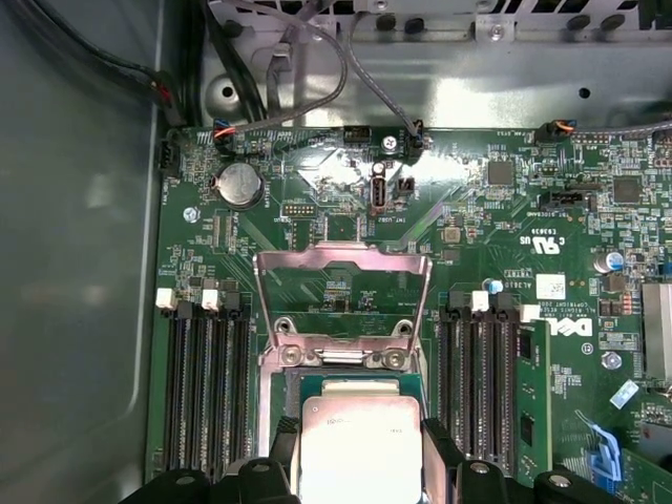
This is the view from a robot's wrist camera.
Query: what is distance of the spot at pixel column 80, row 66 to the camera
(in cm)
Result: 14.4
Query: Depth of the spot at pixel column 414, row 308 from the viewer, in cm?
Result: 19.1
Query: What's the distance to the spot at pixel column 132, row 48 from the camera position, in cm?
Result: 17.8
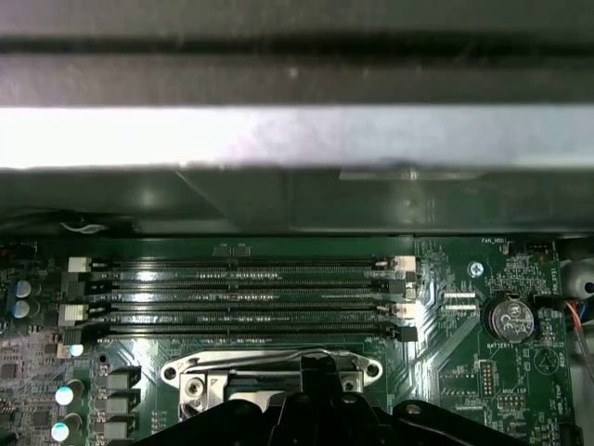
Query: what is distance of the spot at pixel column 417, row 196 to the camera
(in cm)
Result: 10.1
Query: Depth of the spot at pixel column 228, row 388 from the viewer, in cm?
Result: 16.5
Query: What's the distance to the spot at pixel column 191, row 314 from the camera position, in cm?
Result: 17.2
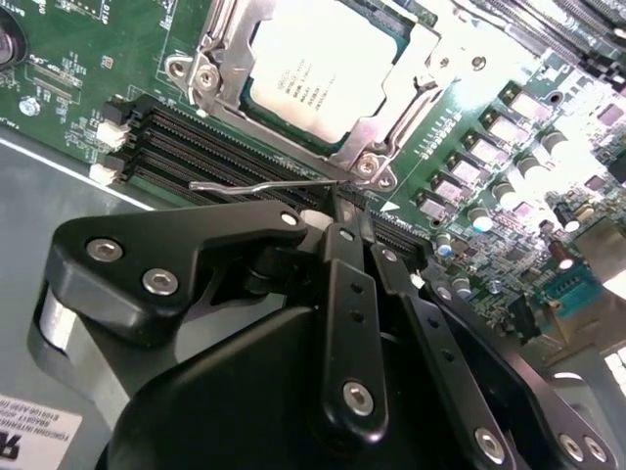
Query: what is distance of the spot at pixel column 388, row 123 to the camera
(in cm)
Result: 14.6
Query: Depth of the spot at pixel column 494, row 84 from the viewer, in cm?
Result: 13.8
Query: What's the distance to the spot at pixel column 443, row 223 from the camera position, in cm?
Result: 17.8
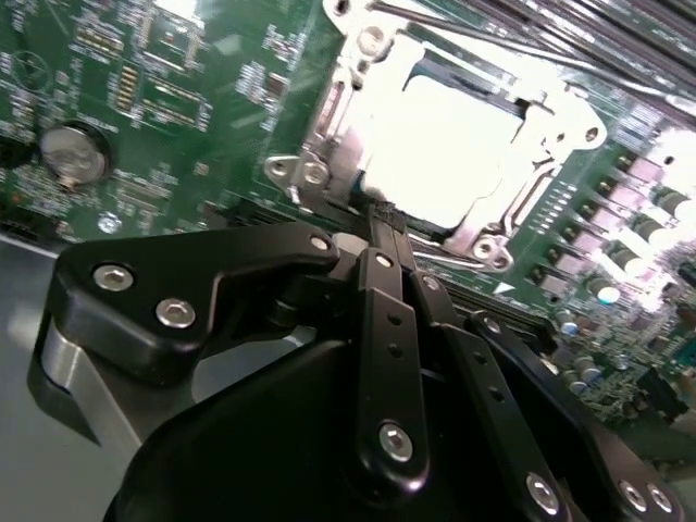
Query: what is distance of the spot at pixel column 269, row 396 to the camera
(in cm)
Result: 7.0
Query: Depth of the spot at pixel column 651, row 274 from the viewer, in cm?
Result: 17.5
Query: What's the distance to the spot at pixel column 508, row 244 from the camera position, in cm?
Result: 16.9
